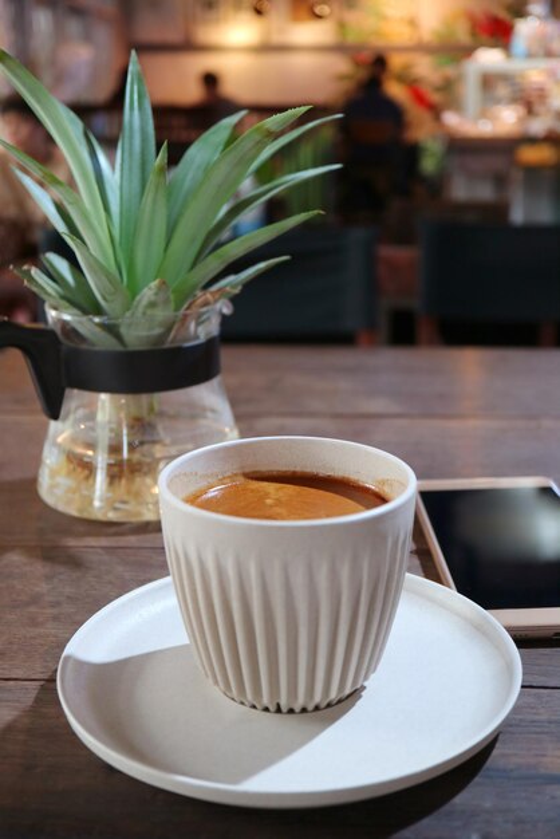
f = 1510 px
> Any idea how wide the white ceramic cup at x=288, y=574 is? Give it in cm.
7.7 centimetres
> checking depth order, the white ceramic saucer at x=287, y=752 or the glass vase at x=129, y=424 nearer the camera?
the white ceramic saucer
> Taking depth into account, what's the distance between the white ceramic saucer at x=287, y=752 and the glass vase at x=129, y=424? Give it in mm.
263 millimetres
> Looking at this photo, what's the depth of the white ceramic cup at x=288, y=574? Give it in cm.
49.1 centimetres
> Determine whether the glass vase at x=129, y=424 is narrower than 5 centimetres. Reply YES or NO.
NO
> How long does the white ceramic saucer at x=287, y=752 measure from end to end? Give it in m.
0.153 metres
